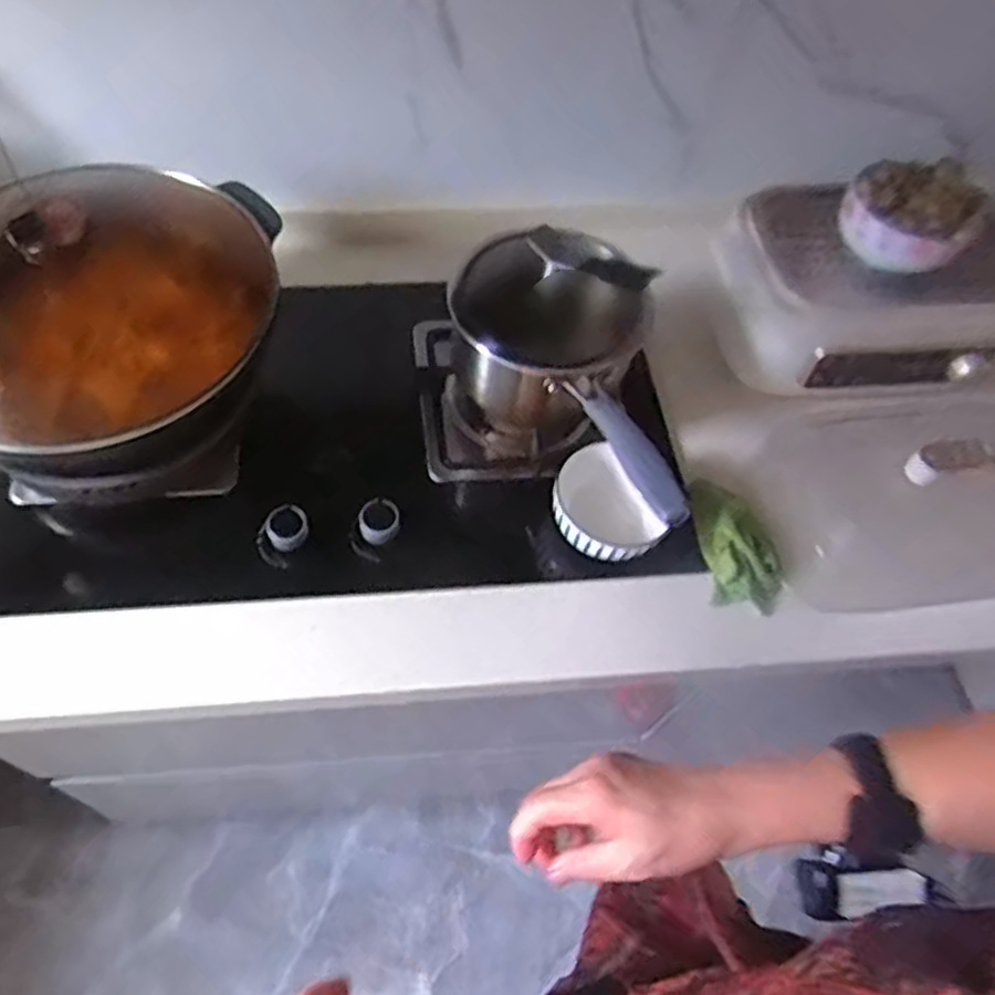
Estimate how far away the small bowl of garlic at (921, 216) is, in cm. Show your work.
Opposite edges: (837, 215), (986, 215)
Real size ≈ 14.9 cm
Apparent size = 986 − 837 = 149 px
Focal length ≈ 780 px
Distance from the camera = focal length × real size ÷ apparent size = 780 × 14.9 ÷ 149 = 78.0 cm
